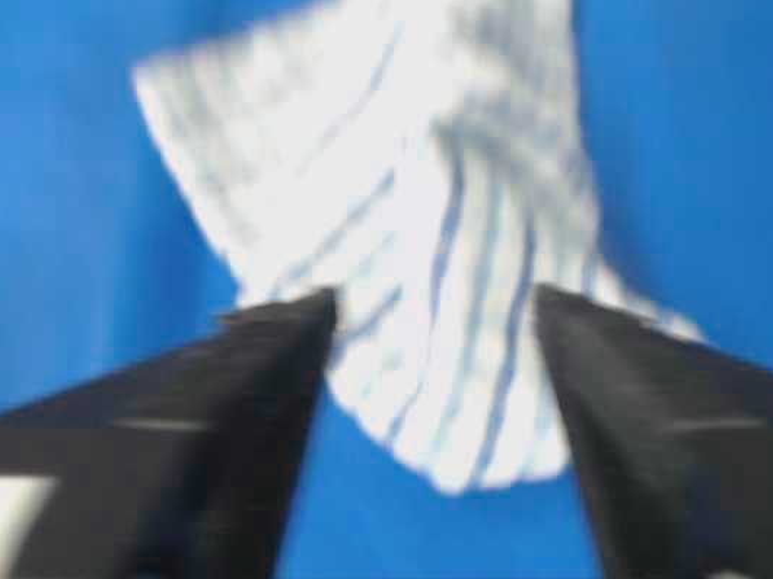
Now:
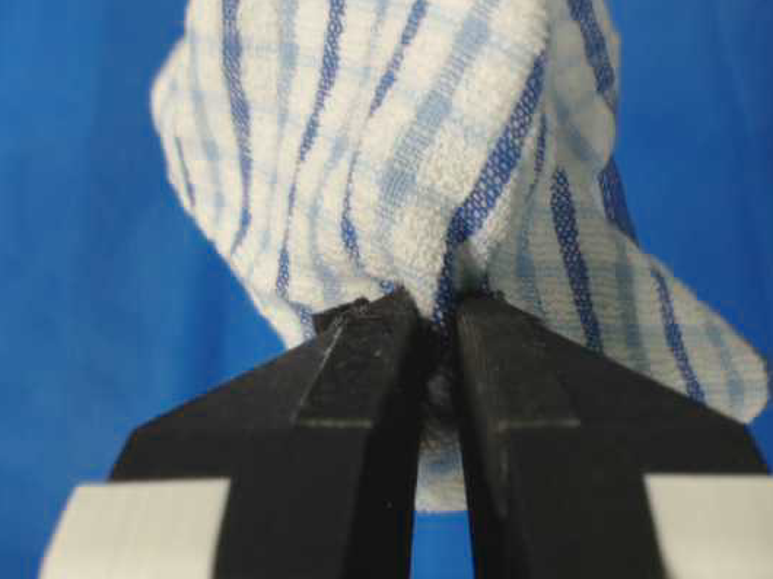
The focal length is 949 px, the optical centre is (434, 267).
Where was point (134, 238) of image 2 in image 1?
out of view
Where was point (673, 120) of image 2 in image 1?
out of view
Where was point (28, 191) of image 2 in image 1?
out of view
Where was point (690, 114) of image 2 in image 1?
out of view
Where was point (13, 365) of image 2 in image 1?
out of view
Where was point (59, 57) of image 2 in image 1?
out of view
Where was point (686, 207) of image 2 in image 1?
out of view
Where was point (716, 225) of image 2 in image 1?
out of view
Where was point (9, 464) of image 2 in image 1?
out of view
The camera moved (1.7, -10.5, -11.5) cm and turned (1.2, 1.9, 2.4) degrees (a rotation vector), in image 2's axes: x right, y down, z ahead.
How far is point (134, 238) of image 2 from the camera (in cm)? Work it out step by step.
In image 1: out of view, so can't triangulate
Depth ≈ 39.0 cm
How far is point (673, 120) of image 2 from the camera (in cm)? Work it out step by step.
In image 1: out of view, so can't triangulate
Depth ≈ 42.3 cm
